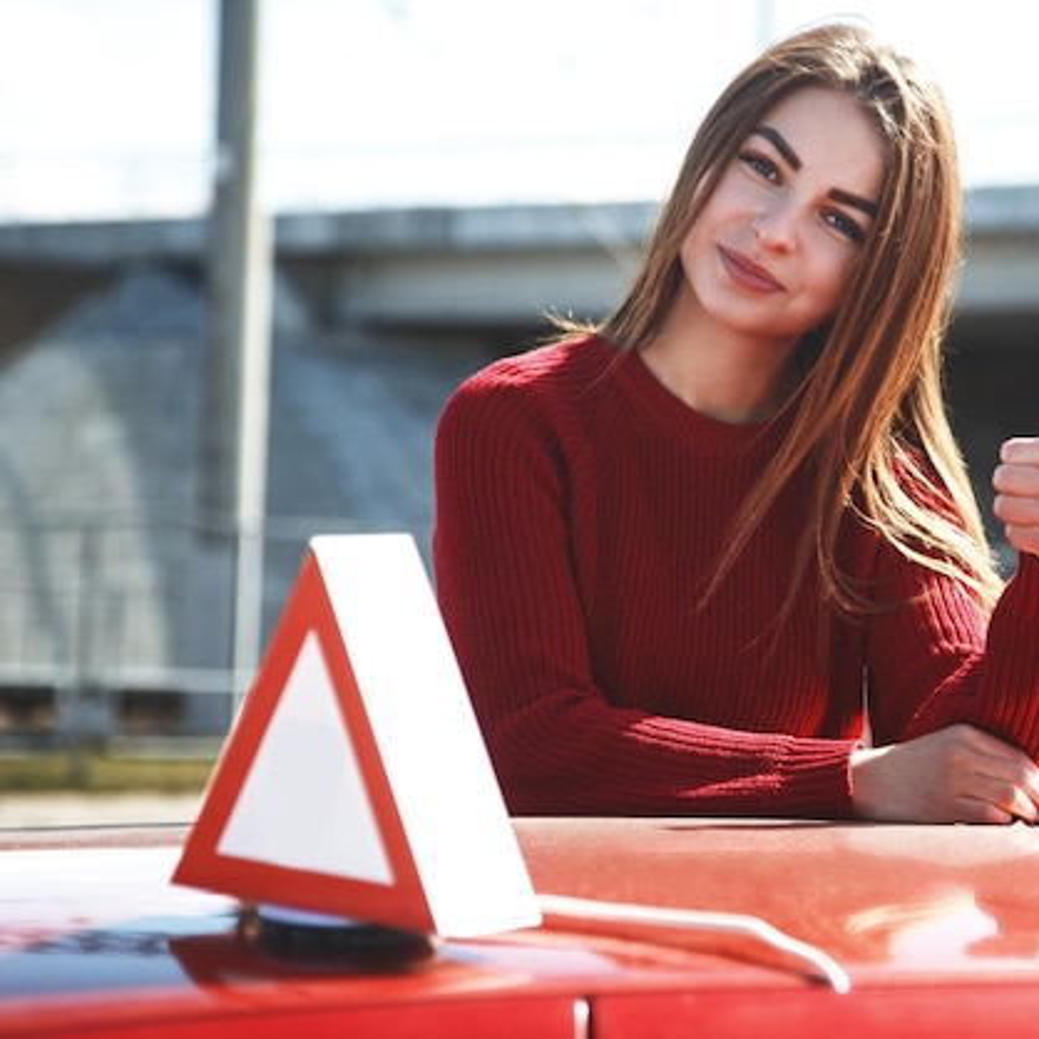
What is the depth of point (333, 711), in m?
1.365
